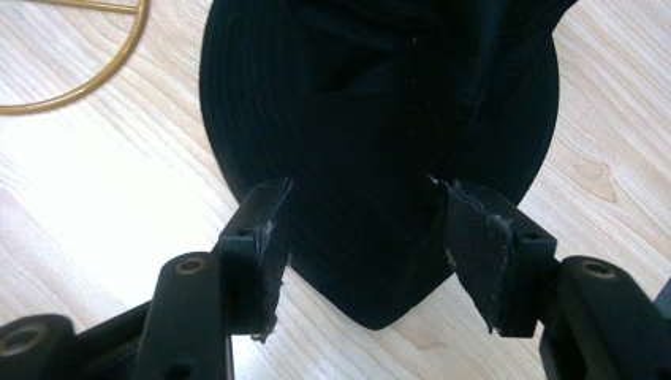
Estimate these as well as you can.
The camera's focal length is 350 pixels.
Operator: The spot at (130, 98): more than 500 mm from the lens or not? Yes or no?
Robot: no
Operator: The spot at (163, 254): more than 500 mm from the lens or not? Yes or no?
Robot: no
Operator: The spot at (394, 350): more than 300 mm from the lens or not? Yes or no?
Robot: no
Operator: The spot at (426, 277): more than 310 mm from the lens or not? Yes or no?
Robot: no
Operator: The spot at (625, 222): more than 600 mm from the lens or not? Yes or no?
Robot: no
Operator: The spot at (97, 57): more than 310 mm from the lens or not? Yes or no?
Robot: no
